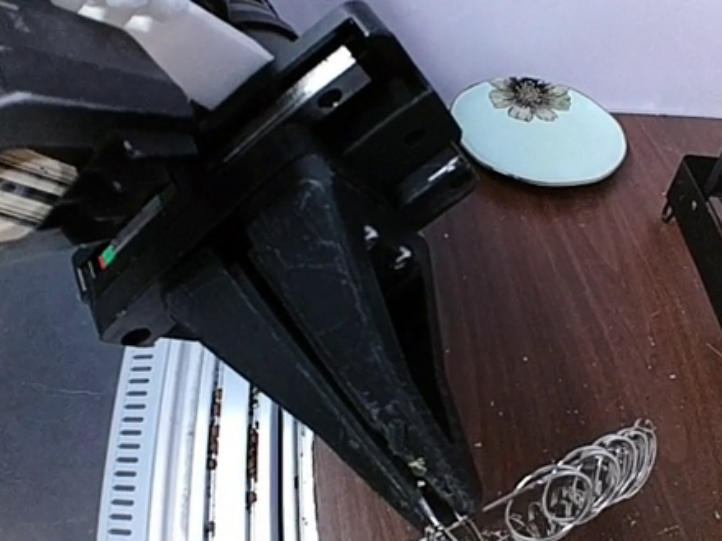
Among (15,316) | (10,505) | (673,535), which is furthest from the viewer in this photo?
(15,316)

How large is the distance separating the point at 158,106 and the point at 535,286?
16.84 inches

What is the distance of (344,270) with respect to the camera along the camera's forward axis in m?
0.106

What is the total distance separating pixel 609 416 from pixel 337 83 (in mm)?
357

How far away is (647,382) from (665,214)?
20.3 centimetres

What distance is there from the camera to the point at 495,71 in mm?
664

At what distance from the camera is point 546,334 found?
1.407 feet

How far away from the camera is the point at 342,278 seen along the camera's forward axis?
0.106 m

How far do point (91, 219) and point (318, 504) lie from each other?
319mm

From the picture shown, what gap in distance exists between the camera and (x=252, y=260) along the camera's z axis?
11.2 centimetres

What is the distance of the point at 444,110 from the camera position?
0.431 ft

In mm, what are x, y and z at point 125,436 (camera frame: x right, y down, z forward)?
(-178, 123, 383)

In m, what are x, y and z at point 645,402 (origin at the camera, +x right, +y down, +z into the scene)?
(0.218, 0.103, 0.384)

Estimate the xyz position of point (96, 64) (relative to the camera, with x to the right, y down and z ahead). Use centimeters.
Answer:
(-3.4, -2.5, 6.2)

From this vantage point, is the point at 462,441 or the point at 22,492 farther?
the point at 22,492

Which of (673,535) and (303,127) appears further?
(673,535)

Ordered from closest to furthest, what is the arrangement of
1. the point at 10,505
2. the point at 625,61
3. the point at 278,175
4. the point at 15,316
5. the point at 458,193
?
the point at 278,175, the point at 458,193, the point at 10,505, the point at 15,316, the point at 625,61

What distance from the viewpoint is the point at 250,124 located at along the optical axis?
0.120 meters

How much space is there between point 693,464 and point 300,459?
0.951 feet

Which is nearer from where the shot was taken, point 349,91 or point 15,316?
point 349,91

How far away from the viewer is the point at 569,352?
0.417 meters

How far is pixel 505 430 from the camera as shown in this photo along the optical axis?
1.245 ft

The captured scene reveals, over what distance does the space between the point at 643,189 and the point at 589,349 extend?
0.224 metres
